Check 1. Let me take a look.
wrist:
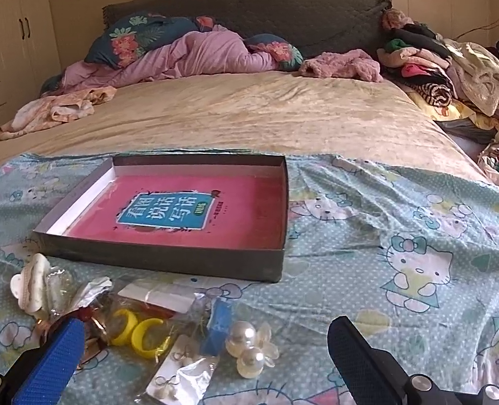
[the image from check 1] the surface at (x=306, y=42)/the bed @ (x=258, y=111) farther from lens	surface at (x=306, y=42)
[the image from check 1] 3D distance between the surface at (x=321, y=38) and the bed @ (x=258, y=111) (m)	1.39
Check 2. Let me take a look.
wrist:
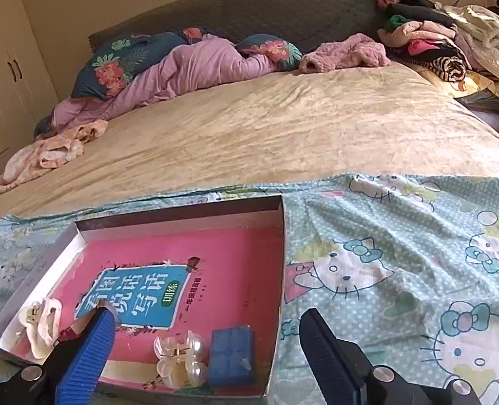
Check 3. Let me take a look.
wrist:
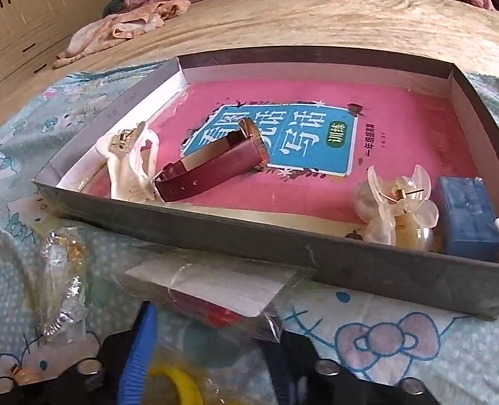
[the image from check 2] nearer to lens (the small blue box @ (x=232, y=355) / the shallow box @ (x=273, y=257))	small blue box
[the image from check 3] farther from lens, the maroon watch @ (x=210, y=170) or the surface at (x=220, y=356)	maroon watch @ (x=210, y=170)
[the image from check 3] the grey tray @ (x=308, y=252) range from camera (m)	0.12
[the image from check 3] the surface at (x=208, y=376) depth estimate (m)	0.11
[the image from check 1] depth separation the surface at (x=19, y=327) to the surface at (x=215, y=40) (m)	1.20
